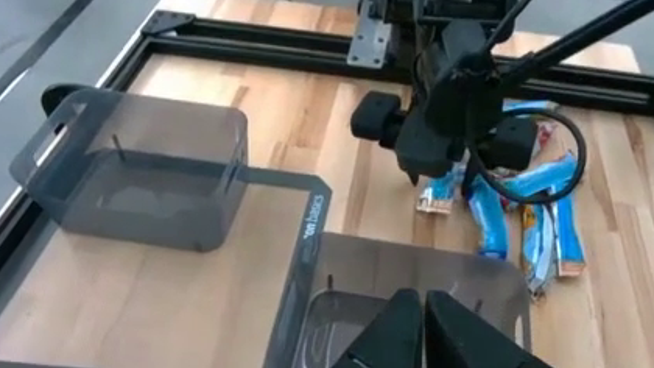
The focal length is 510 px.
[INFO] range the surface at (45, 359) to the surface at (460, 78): 16.4 inches
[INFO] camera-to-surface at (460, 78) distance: 14.4 inches
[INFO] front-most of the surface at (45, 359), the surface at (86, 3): the surface at (45, 359)
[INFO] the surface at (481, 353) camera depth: 2.8 inches
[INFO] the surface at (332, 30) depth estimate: 31.2 inches
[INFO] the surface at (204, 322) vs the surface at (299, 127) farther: the surface at (299, 127)
